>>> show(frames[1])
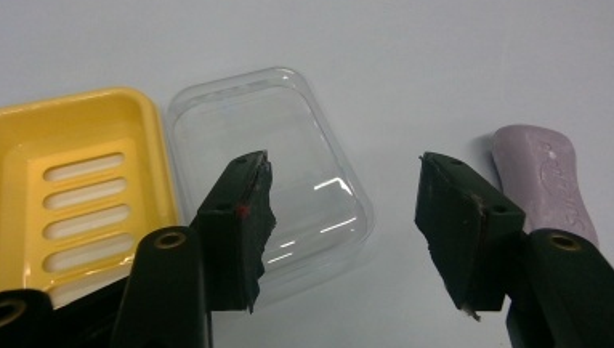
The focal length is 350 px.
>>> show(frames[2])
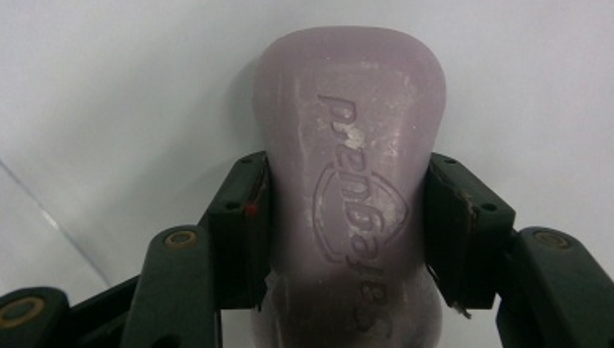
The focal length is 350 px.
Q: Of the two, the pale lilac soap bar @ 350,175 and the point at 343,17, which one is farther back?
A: point at 343,17
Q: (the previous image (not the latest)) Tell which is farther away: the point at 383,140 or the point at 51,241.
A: point at 383,140
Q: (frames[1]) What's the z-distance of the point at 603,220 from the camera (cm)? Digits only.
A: 21.8
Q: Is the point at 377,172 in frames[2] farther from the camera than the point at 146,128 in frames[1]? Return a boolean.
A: False
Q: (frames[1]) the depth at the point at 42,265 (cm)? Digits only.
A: 17.1
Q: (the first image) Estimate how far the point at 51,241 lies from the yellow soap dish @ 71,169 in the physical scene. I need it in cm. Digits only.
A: 4.2
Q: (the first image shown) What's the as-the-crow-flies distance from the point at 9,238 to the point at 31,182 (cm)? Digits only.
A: 3.3
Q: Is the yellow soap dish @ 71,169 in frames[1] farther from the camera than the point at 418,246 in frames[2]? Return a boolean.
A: True
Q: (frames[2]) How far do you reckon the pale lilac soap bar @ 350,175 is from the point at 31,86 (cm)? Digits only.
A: 11.2
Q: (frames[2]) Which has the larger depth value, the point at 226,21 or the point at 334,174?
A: point at 226,21
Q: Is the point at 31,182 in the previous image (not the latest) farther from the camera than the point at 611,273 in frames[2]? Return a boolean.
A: True
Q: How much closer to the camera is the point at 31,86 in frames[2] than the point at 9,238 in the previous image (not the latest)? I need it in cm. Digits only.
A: 5.6
